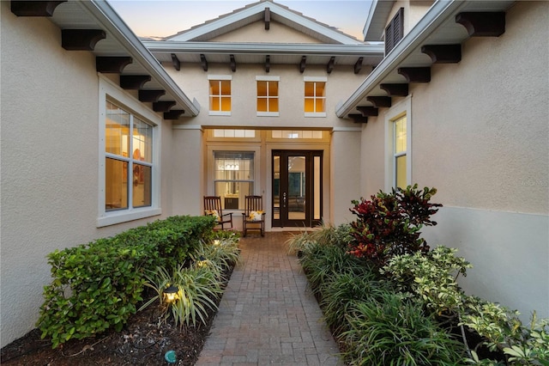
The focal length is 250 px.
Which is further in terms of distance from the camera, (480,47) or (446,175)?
(446,175)

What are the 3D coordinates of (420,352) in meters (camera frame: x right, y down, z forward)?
(1.04, 1.20, 1.79)

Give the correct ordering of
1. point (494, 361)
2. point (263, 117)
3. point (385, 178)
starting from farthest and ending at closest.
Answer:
point (263, 117)
point (385, 178)
point (494, 361)

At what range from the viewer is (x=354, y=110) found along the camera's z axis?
5898 millimetres

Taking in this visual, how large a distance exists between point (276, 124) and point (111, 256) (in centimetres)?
499

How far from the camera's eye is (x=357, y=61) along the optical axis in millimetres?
6398

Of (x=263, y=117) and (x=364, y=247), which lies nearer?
(x=364, y=247)

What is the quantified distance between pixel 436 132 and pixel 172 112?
530cm

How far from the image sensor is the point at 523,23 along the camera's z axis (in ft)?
7.51

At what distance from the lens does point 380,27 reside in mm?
5719

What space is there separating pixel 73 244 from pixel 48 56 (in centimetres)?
203

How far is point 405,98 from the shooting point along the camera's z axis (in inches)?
173

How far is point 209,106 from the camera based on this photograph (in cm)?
654

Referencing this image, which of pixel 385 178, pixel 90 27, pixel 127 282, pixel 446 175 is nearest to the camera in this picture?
pixel 127 282

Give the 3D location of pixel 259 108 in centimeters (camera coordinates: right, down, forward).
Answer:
(-41, -201, 688)

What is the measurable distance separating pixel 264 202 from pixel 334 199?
2.34 meters

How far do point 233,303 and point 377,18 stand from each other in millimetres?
6207

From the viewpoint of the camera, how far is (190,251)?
420 cm

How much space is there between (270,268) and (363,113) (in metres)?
3.89

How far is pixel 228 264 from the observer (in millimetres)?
4672

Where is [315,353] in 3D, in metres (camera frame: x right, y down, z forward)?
(0.38, 1.59, 2.37)

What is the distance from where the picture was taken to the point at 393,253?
9.80 feet

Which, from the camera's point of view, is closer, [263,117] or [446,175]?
[446,175]
